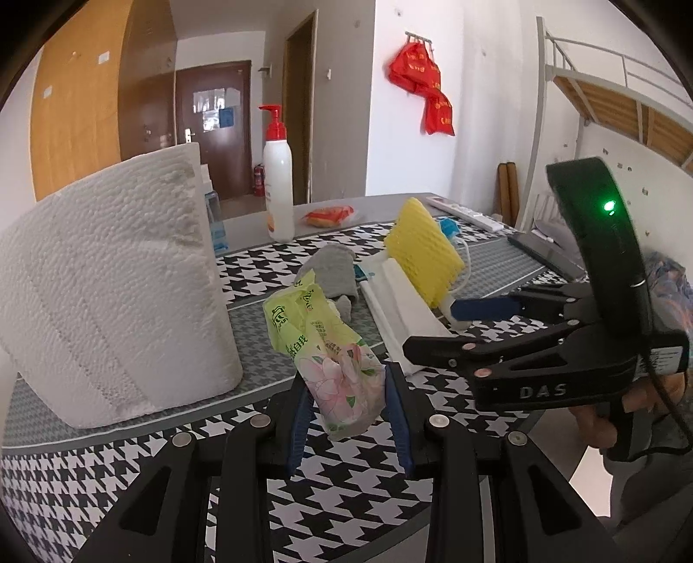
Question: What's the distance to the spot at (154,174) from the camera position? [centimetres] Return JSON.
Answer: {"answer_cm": 8.1}

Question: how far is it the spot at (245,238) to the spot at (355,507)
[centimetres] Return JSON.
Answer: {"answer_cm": 38.3}

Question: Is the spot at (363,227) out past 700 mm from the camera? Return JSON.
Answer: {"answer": false}

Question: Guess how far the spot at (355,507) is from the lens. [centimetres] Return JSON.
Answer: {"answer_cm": 11.6}

